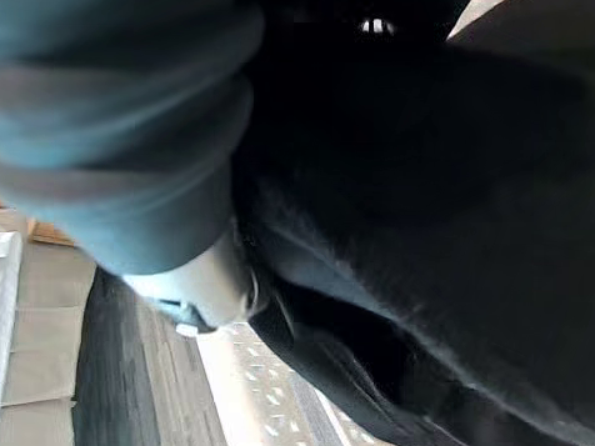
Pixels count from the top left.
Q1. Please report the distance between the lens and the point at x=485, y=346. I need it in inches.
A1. 3.2 in

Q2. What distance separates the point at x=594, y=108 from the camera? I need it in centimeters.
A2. 10.3 cm

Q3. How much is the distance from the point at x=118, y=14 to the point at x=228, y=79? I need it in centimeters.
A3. 2.4 cm

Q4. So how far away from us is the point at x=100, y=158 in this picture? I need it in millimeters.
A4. 63 mm

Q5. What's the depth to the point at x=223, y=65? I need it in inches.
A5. 2.5 in

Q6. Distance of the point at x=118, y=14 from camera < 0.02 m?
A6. nope

